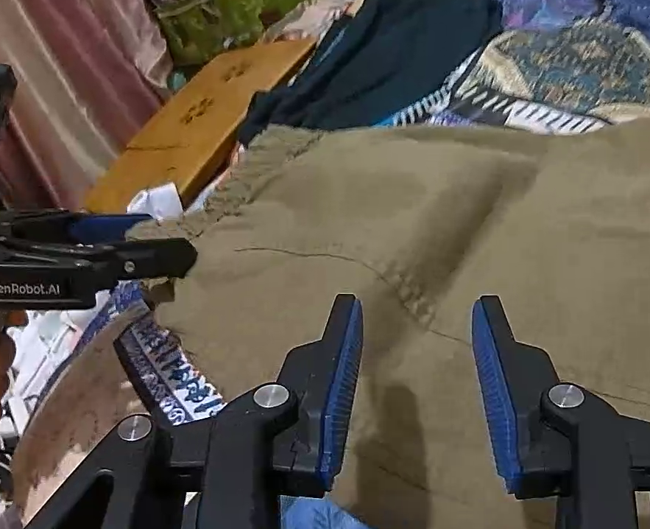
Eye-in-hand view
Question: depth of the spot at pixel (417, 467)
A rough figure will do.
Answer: Approx. 141 mm.

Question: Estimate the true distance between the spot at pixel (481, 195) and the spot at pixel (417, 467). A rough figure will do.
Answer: Approx. 144 mm.

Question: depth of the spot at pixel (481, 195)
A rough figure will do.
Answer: Approx. 225 mm.

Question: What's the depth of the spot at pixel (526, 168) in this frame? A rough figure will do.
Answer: Approx. 249 mm.

